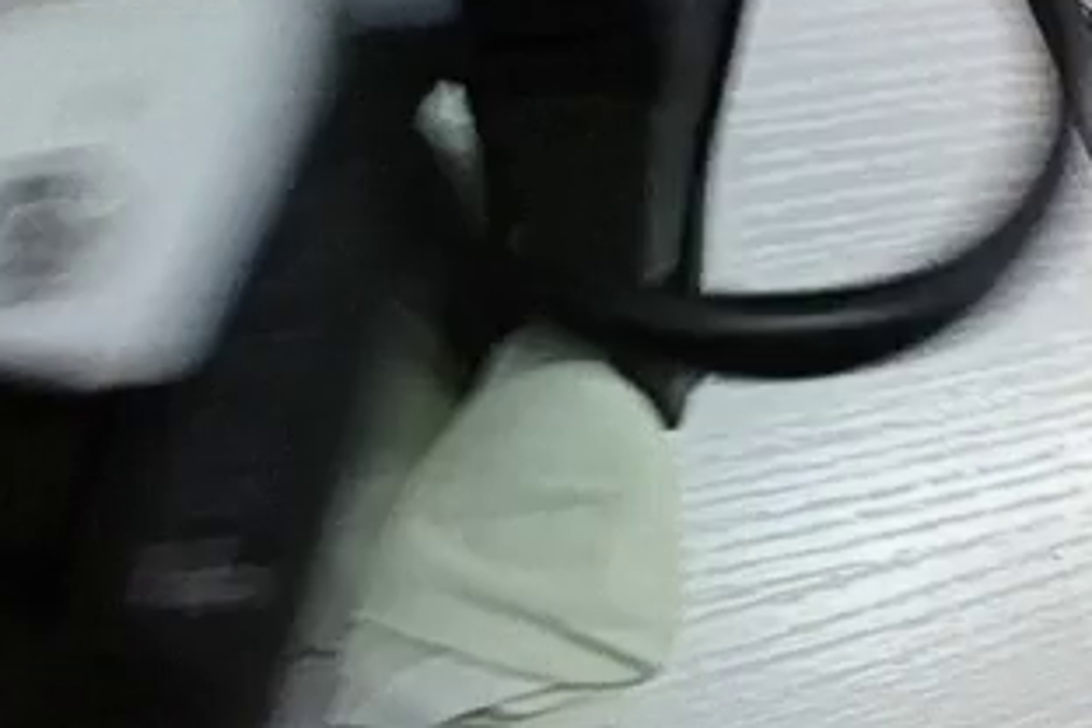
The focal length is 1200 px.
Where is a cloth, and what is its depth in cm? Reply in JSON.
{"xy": [516, 603], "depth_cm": 15.1}
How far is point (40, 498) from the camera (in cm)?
5.5
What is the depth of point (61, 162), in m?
0.062
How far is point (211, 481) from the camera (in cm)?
6.0
